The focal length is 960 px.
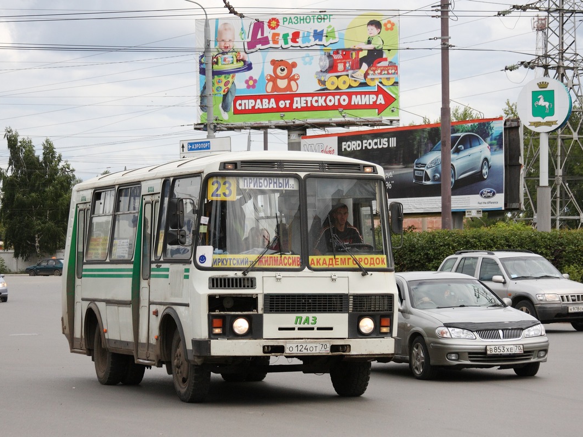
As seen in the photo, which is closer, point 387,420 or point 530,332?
point 387,420

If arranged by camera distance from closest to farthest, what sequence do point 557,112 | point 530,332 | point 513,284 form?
point 530,332, point 513,284, point 557,112

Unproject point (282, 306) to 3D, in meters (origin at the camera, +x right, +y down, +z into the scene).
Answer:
(-0.09, 0.94, 10.26)

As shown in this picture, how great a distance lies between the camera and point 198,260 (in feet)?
33.4

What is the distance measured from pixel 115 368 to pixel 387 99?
3778cm

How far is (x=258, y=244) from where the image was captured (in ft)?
33.9

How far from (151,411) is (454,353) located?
4.49 m

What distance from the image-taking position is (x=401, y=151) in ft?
150

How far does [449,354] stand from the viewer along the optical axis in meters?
12.9

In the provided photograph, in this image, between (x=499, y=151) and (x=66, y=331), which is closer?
(x=66, y=331)

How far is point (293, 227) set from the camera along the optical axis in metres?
10.5

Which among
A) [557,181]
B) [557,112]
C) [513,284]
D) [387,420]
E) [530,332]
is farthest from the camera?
[557,181]

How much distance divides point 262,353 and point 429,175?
35345mm

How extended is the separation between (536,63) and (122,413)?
44154 mm

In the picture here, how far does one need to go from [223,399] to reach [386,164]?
1399 inches

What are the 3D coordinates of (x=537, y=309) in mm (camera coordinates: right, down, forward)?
(5264, 1948, 20589)

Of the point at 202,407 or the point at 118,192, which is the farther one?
the point at 118,192

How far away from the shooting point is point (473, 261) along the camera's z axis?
22.6 m

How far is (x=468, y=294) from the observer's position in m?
14.5

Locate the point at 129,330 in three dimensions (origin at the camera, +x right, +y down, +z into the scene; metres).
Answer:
(-2.06, 1.42, 12.19)

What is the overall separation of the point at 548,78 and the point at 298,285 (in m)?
29.8

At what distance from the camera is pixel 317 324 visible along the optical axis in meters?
10.3

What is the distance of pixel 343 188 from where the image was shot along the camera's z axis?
10.9 metres
